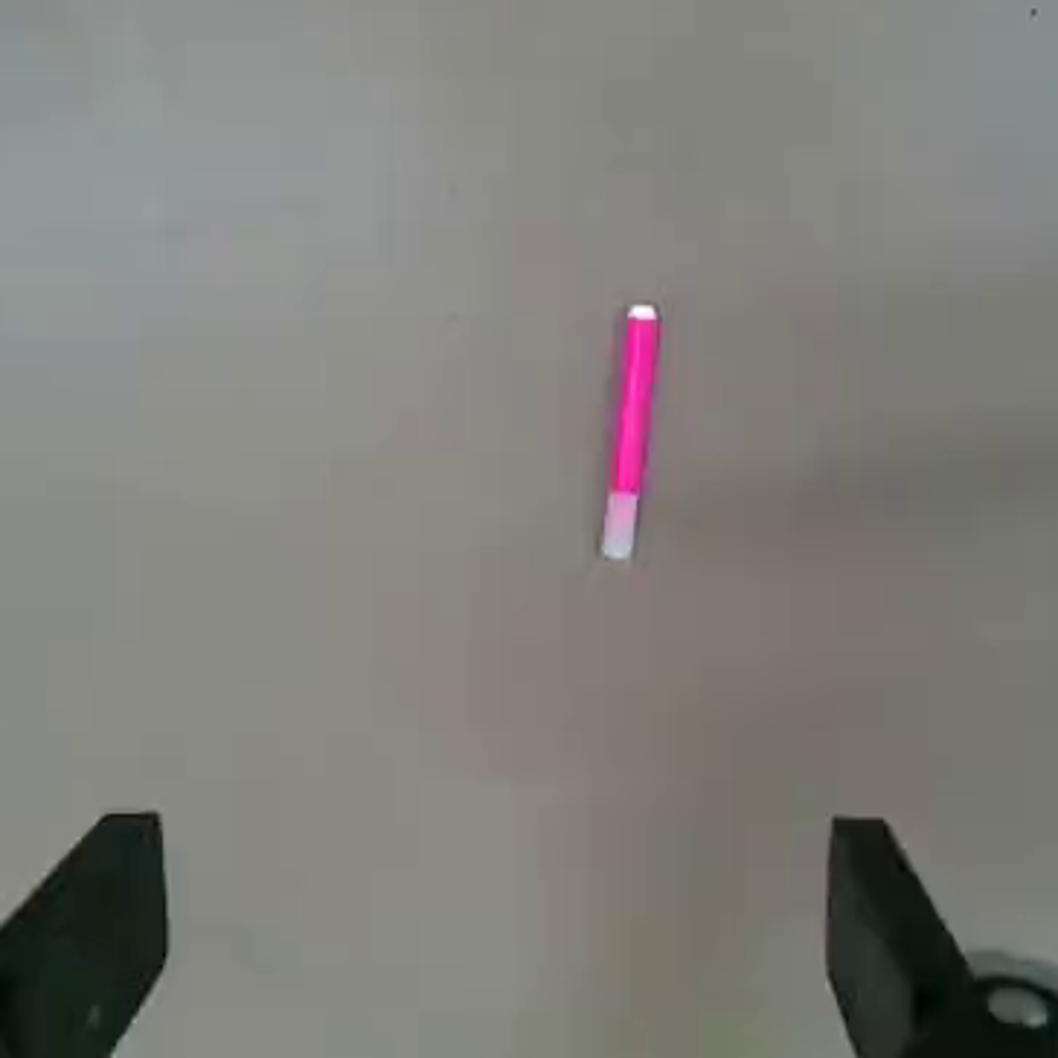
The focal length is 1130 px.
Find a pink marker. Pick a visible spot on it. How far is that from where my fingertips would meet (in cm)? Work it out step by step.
Where the fingertips would meet: pixel (503, 836), depth ~ 15.6 cm
Pink marker: pixel (646, 324), depth ~ 56.7 cm
Ahead = object depth - fingertip depth = 56.7 - 15.6 = 41.1 cm
Right of the fingertips ~ 5.0 cm
Down from the fingertips ~ -12.4 cm
Total distance = sqrt(ahead**2 + right**2 + down**2) = sqrt(41.1**2 + 5.0**2 + (-12.4)**2) = 43.2 cm
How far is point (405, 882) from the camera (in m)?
0.640
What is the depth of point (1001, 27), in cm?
55.1
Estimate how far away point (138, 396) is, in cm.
58.4
